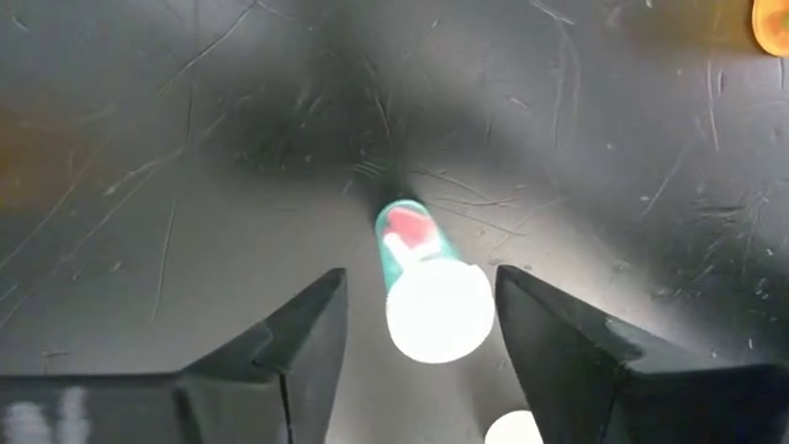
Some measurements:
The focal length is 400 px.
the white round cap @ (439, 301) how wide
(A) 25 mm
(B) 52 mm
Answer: A
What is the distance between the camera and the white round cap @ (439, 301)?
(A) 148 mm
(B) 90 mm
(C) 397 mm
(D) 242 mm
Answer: B
